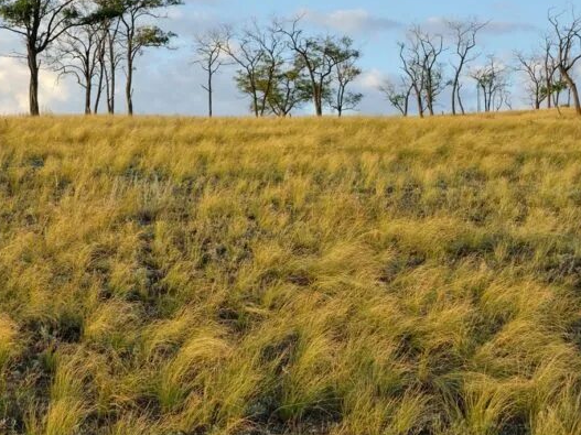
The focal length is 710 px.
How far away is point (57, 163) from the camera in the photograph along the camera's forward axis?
37.9 ft

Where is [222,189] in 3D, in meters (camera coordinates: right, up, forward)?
(-0.92, 0.39, 9.91)

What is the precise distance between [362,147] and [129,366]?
1002 centimetres

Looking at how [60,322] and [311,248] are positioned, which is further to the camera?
[311,248]

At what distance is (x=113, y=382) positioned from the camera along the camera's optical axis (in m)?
4.88

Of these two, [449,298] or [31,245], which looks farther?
[31,245]

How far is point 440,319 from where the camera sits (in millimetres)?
5664

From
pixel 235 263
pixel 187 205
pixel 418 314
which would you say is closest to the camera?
pixel 418 314

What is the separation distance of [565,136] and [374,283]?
12.2 meters

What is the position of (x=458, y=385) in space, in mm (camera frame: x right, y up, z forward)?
(1161, -1168, 4836)

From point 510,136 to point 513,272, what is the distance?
1079 cm

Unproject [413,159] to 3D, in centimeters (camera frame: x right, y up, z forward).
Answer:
(235, 111, 1320)

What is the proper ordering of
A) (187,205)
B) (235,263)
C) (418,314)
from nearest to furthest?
(418,314) < (235,263) < (187,205)

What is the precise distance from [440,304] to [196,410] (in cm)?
239

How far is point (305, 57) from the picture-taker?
187 ft

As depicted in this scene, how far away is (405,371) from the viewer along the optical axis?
5034 mm

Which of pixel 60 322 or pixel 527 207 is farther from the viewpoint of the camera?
pixel 527 207

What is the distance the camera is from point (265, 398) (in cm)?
480

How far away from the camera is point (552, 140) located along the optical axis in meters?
15.8

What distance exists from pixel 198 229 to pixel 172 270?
1363mm

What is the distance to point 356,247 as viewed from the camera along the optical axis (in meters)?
7.41

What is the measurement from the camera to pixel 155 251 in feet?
24.5

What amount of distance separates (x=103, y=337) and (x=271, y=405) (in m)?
1.55
